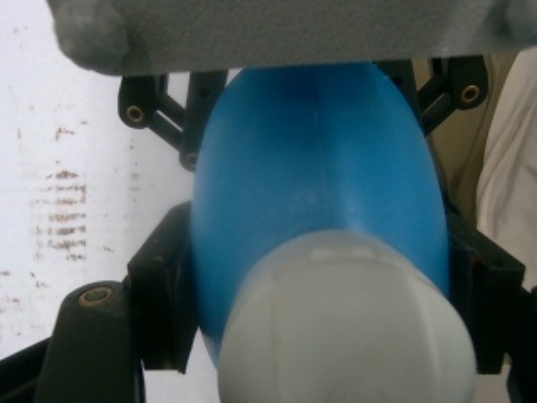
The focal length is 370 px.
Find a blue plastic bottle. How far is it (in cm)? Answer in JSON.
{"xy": [314, 162], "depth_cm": 6.8}
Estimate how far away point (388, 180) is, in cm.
7.0
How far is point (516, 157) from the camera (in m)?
0.387
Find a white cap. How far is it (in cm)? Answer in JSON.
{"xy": [346, 331], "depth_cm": 5.2}
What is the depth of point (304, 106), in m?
0.071
